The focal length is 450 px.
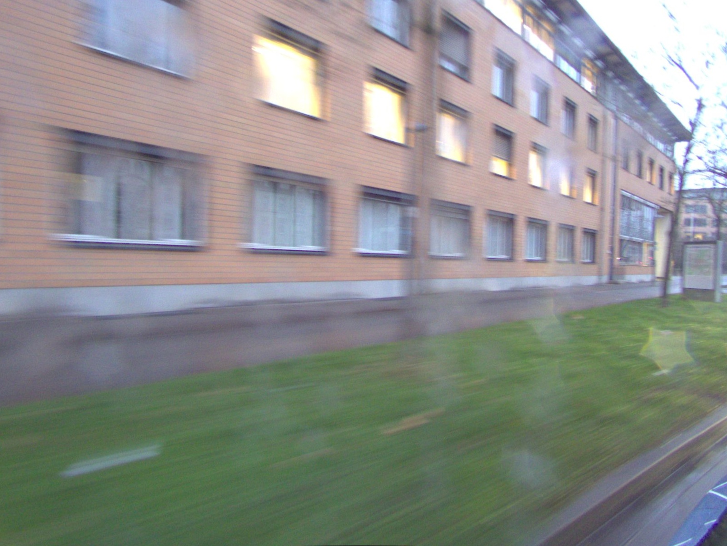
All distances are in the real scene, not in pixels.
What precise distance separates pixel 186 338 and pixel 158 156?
14.8 ft

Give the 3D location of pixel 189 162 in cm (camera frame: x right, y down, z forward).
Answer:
(-383, -233, 986)

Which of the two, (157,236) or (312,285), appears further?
(312,285)

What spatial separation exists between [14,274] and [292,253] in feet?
19.1

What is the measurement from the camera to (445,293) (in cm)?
1609

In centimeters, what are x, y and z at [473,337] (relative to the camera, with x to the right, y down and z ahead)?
(183, 103, 753)

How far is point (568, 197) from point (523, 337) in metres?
19.6

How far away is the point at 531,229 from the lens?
905 inches

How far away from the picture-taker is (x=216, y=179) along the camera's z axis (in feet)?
33.3

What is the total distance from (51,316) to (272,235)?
5.36 m

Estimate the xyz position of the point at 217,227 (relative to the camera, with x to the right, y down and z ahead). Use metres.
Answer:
(-3.32, -0.99, 10.25)

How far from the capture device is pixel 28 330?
22.6 ft

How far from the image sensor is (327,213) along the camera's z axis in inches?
508

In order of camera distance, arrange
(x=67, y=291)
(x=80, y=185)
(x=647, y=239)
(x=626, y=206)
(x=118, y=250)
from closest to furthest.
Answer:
(x=67, y=291)
(x=118, y=250)
(x=80, y=185)
(x=626, y=206)
(x=647, y=239)

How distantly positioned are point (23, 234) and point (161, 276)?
7.98ft

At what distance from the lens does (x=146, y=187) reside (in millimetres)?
13763

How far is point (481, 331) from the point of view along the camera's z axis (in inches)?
309

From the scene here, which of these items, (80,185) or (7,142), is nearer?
(7,142)

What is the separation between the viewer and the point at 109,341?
639 cm

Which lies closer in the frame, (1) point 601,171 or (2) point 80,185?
(2) point 80,185

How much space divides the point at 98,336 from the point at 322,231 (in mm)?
7090

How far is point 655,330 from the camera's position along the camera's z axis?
9.19m

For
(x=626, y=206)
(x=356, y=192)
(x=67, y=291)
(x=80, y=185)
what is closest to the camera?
(x=67, y=291)
